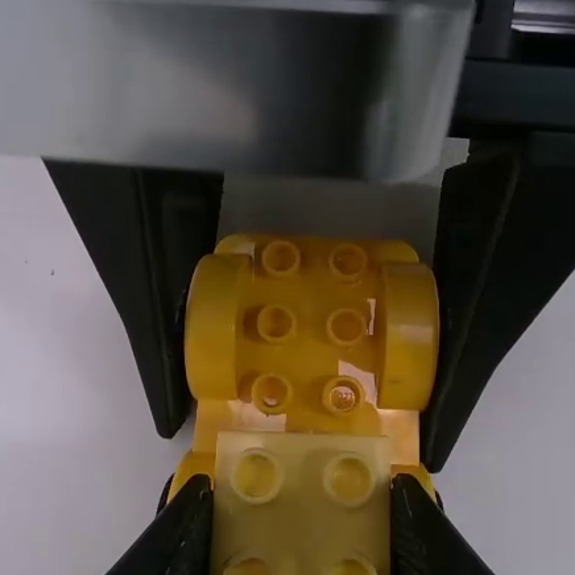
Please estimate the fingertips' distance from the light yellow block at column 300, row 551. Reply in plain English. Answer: Straight-line range from the fingertips to the light yellow block at column 300, row 551: 8 mm.
